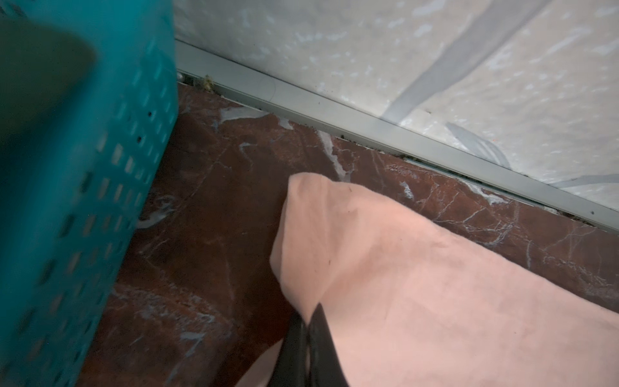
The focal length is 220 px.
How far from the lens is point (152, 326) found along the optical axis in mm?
114

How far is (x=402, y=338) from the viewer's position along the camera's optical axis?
0.14 meters

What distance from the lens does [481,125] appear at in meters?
0.17

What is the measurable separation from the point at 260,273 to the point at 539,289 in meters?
0.22

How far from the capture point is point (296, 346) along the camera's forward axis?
69mm

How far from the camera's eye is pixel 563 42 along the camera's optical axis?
0.362ft

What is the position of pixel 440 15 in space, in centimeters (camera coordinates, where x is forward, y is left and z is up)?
(11.1, -6.8, 8.5)

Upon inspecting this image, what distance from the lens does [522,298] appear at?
0.556ft

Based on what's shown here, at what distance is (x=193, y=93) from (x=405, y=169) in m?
0.16

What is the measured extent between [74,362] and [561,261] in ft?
1.13

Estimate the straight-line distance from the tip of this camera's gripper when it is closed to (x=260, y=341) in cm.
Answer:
5.0

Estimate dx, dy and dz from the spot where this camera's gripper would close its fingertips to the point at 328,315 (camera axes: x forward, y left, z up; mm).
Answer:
(31, -12, -16)

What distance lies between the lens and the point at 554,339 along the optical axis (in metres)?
0.17

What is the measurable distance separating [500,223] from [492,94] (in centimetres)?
10.0

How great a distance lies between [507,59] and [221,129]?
17.4cm

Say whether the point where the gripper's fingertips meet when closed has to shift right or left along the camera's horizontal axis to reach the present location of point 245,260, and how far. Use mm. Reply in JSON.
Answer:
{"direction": "left", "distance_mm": 37}

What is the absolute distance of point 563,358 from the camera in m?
0.17

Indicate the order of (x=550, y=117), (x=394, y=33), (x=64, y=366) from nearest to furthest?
(x=64, y=366) < (x=394, y=33) < (x=550, y=117)

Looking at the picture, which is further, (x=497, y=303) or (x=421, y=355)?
(x=497, y=303)

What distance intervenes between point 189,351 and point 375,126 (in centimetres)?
19.5

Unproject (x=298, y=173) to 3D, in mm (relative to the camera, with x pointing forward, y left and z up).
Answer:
(146, 7, 12)

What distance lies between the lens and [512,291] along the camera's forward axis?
6.60 inches

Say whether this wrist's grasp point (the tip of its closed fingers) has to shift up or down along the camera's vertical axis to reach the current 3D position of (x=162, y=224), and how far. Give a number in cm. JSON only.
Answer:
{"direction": "up", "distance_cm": 3.4}

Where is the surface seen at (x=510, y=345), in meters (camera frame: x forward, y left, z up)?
(0.160, -0.149, -0.106)

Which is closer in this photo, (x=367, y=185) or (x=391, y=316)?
(x=391, y=316)

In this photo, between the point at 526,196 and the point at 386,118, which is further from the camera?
the point at 526,196

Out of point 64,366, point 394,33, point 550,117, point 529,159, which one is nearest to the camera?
point 64,366
